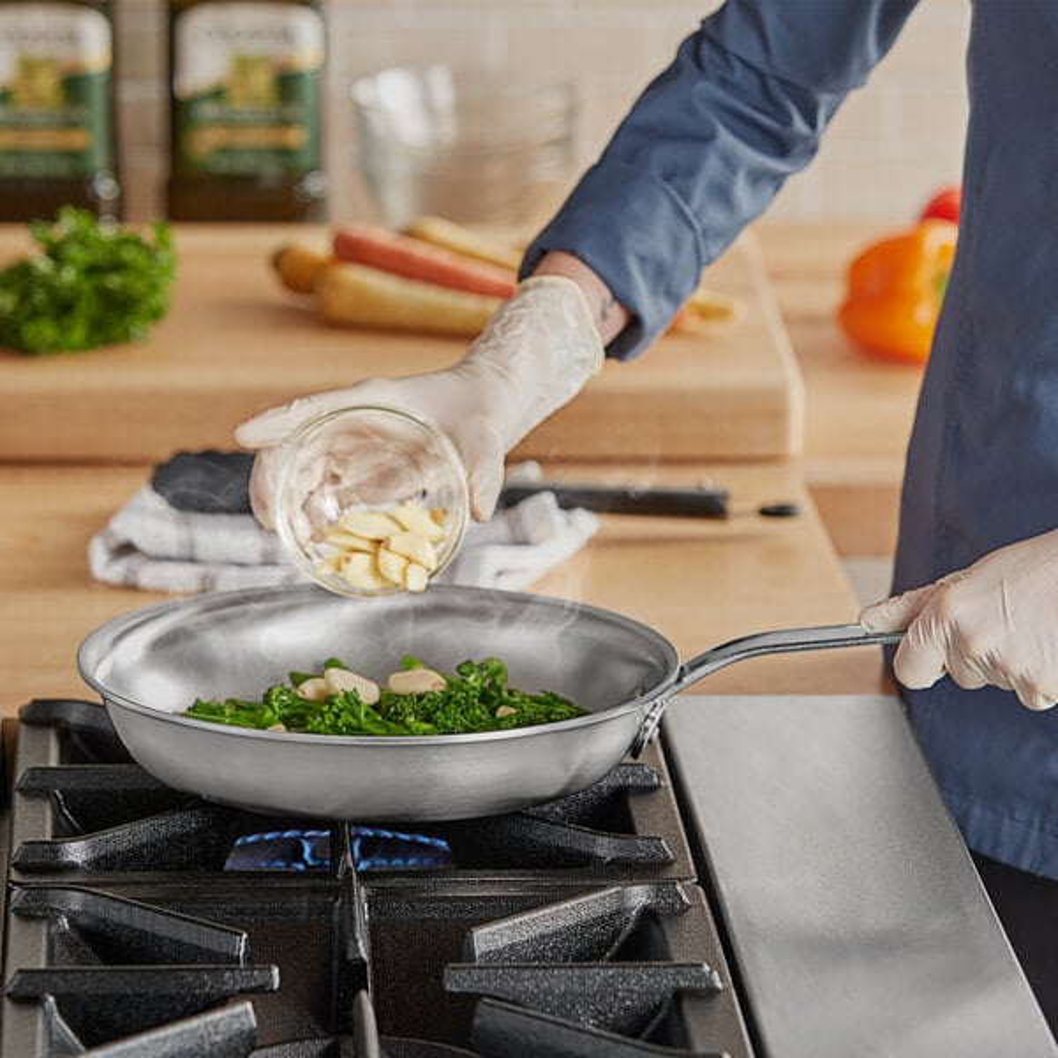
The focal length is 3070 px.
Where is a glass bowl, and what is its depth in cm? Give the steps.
Position in the image: (464, 141)
Endpoints: (357, 138), (575, 147)
Apparent size = sqrt((575 - 357)^2 + (147 - 138)^2) = 218 px
True size: about 16.8 cm
Distance = focal length * true size / apparent size = 3070 * 16.8 / 218 = 236.6 cm
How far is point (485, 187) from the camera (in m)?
2.32
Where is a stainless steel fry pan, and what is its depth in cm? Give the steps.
Position in the image: (374, 642)
Endpoints: (106, 699), (896, 635)
Apparent size = sqrt((896 - 106)^2 + (699 - 635)^2) = 793 px
True size: about 35.2 cm
Distance = focal length * true size / apparent size = 3070 * 35.2 / 793 = 136.3 cm
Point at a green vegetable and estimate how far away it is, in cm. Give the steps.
Position in the image: (399, 711)
Endpoints: (184, 715), (586, 711)
Apparent size = sqrt((586 - 184)^2 + (715 - 711)^2) = 402 px
True size: about 17.4 cm
Distance = focal length * true size / apparent size = 3070 * 17.4 / 402 = 132.9 cm
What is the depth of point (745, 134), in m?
1.58
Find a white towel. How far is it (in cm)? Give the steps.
Position in the image: (265, 563)
Endpoints: (89, 552), (593, 535)
Apparent size = sqrt((593 - 89)^2 + (552 - 535)^2) = 504 px
True size: about 27.0 cm
Distance = focal length * true size / apparent size = 3070 * 27.0 / 504 = 164.5 cm
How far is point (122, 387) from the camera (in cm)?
185.5
